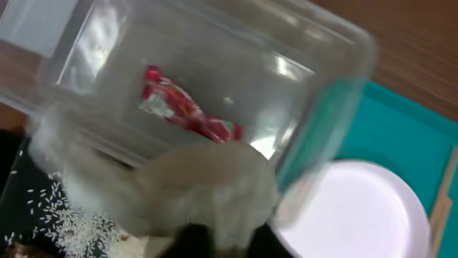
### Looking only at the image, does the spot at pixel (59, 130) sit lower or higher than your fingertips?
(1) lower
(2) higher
2

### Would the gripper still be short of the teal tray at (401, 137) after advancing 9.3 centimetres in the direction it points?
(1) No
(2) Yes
2

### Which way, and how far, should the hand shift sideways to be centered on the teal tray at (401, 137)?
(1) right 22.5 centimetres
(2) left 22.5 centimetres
1

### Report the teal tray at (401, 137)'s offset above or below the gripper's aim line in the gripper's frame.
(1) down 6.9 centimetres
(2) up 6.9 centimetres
1

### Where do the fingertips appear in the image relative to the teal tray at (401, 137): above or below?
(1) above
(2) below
2

